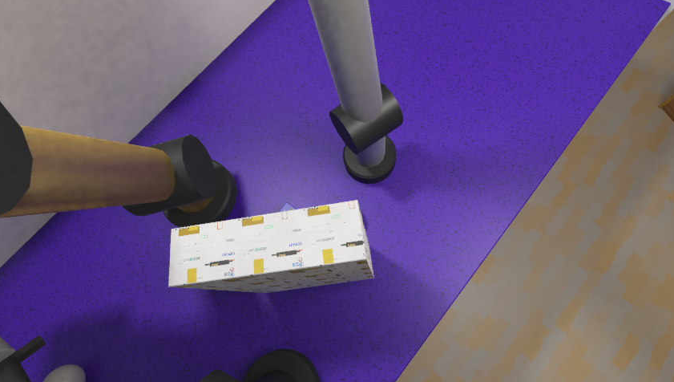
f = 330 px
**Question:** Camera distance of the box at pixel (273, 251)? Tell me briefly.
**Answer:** It's 307 millimeters away.

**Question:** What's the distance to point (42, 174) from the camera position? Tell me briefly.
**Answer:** Its depth is about 275 millimeters.

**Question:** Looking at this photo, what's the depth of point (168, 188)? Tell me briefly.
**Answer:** Approximately 475 millimeters.

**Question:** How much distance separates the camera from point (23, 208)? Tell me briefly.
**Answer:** About 276 millimeters.

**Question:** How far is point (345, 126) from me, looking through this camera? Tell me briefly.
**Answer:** It's 437 millimeters away.

